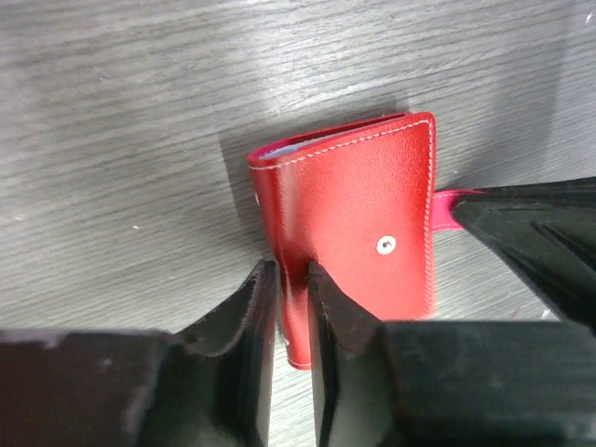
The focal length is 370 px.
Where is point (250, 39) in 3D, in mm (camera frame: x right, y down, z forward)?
(-16, -62, 121)

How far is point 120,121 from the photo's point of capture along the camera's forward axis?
11.7cm

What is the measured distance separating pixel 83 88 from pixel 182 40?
0.110 ft

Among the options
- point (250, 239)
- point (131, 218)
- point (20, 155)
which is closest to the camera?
point (20, 155)

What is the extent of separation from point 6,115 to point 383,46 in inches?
5.02

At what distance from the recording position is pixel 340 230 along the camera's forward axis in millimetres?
145

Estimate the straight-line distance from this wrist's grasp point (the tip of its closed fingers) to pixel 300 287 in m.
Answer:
0.008

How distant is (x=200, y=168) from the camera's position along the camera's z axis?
0.133 metres

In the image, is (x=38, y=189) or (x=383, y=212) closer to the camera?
(x=38, y=189)

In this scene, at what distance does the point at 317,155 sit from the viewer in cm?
12.8

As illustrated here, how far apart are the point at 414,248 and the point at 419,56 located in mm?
80

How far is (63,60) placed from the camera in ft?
0.347

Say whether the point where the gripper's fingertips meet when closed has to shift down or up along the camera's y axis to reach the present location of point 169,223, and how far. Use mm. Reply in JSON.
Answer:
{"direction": "up", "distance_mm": 19}

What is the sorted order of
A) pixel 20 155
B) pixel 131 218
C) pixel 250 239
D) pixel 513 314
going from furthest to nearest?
pixel 513 314
pixel 250 239
pixel 131 218
pixel 20 155

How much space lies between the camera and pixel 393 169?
5.61 inches

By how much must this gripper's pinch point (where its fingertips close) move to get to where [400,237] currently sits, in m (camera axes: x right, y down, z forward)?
(0.048, -0.013, 0.009)

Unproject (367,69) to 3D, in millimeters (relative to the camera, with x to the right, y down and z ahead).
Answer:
(26, -60, 140)

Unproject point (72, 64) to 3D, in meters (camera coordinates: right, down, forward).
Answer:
(-0.067, -0.048, 0.107)

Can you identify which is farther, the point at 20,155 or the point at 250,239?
the point at 250,239

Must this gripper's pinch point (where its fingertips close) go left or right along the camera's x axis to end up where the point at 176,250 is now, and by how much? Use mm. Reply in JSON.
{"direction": "left", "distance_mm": 44}

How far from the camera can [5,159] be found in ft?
0.362

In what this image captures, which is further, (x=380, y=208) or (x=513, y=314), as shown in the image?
(x=513, y=314)

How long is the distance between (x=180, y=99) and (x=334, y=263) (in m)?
0.085

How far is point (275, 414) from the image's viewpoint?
0.203 meters

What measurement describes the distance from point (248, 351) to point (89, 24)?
10.4 cm

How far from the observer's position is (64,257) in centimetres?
12.8
